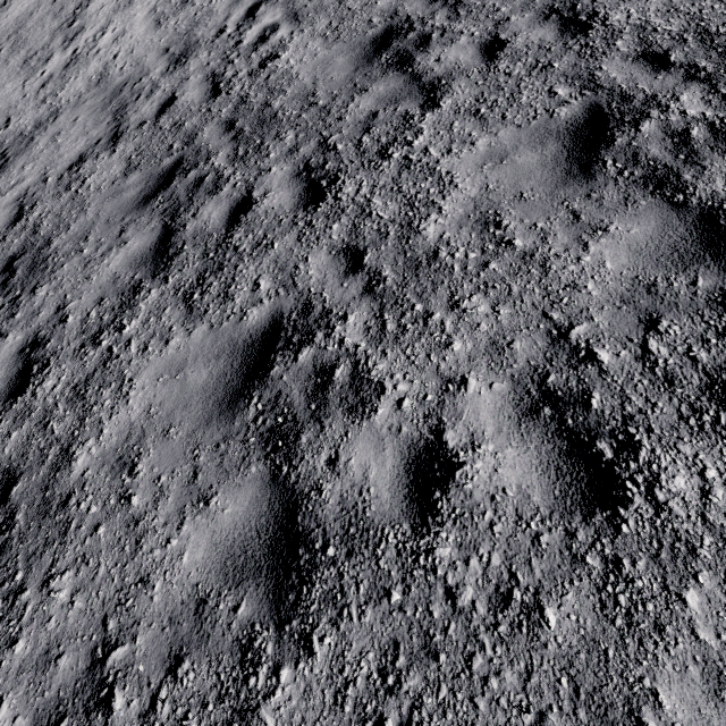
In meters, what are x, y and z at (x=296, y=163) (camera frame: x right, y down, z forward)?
(-0.90, -2.70, 4.91)

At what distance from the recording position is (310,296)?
3.72 m

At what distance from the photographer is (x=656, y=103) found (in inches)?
149

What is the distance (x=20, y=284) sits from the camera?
17.5 feet

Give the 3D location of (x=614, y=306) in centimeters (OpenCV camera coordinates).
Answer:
(197, -44, 285)

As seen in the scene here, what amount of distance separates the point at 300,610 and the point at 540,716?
1.45 metres

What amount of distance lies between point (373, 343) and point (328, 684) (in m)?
2.39

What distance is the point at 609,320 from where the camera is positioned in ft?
9.21

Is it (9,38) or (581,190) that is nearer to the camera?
(581,190)

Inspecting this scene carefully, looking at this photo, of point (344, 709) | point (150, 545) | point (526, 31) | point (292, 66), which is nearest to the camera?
point (344, 709)

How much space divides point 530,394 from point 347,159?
3746 millimetres

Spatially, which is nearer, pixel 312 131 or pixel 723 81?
pixel 723 81

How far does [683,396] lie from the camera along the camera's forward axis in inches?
95.5

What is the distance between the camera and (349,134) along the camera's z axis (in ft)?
16.1

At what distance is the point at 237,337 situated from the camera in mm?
3721

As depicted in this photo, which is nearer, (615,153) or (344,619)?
(344,619)

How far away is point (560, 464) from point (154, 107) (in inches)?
351

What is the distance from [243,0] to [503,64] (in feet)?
22.4

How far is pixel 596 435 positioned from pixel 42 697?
4.25 meters

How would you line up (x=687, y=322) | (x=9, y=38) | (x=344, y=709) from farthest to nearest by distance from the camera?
(x=9, y=38) → (x=687, y=322) → (x=344, y=709)

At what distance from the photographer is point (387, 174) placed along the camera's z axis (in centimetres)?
433

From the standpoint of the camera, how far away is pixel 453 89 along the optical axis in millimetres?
4812

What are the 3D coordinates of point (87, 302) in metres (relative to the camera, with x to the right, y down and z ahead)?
(-3.54, -0.78, 4.67)
